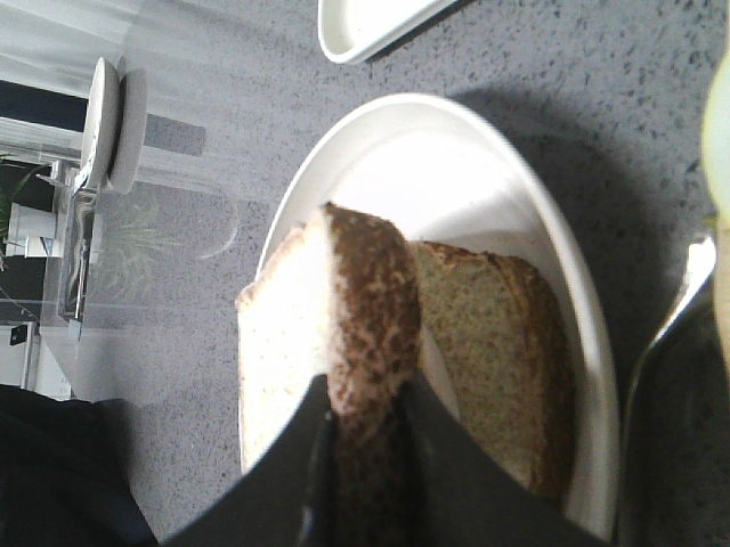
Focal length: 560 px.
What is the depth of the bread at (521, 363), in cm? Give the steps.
Real span ≈ 3.1 cm
Edge pixels: (450, 378), (567, 354)
Span in pixels = √((567 − 450)² + (378 − 354)²) = 119 px
Distance = focal length × real span ÷ span in pixels = 560 × 3.1 ÷ 119 = 14.6 cm
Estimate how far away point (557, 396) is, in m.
0.131
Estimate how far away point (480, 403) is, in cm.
14.3
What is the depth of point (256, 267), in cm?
33.0
